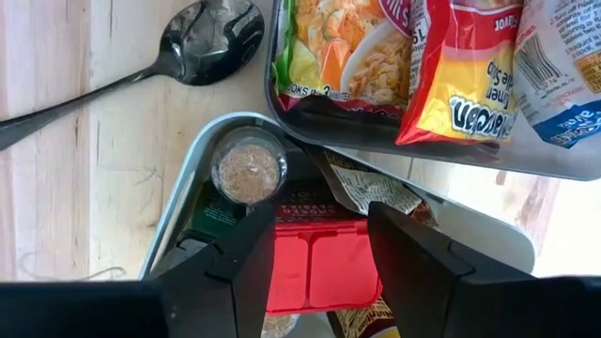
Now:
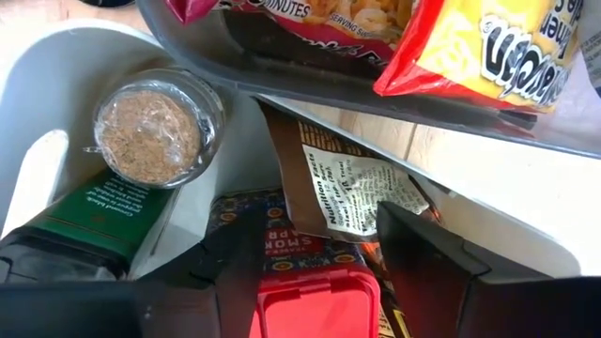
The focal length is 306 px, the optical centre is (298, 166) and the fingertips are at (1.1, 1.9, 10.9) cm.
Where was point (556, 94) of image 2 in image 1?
[508, 130]
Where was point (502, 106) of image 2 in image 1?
[471, 142]
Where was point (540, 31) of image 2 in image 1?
[486, 98]
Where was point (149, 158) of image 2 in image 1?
[249, 186]
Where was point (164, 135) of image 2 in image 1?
[259, 171]
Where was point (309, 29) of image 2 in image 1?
[349, 104]
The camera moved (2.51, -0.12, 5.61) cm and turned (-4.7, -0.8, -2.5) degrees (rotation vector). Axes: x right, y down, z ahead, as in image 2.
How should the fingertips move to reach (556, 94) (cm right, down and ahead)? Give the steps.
Same point in image 1: (508, 130)
Lens distortion: small
Without the rotation = (508, 130) rotated by (4.7, 0.8, 2.5) degrees = (519, 113)
Parallax in x = 519 - 556 = -37 px
Pixels from centre = 519 - 298 = 221 px
Depth = (focal length * move right - pixels from centre * move ahead) / parallax = (306 * 2.51 - 221 * 5.61) / (-37) = (768.06 - 1239.81) / (-37) = -471.75 / (-37) = 12.8 cm
Right of the camera ≈ 11.0 cm
Down from the camera ≈ -3.1 cm
From the fingertips = (right, down, depth) - fingertips = (11.0, -3.1, 12.8) - (1.1, 1.9, 10.9) = (9.9, -5.0, 1.9) cm
Between the fingers? no
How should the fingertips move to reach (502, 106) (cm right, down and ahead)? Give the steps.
Same point in image 1: (471, 142)
Lens distortion: small
Without the rotation = (471, 142) rotated by (4.7, 0.8, 2.5) degrees = (480, 124)
Parallax in x = 480 - 502 = -22 px
Pixels from centre = 480 - 298 = 182 px
Depth = (focal length * move right - pixels from centre * move ahead) / parallax = (306 * 2.51 - 182 * 5.61) / (-22) = (768.06 - 1021.02) / (-22) = -252.96 / (-22) = 11.5 cm
Right of the camera = (x - centre x) * depth / focal length = (502 - 298) * 11.5 / 306 = 7.7 cm
Down from the camera = (y - centre y) * depth / focal length = (106 - 166) * 11.5 / 306 = -2.3 cm
From the fingertips = (right, down, depth) - fingertips = (7.7, -2.3, 11.5) - (1.1, 1.9, 10.9) = (6.6, -4.2, 0.6) cm
Between the fingers? no
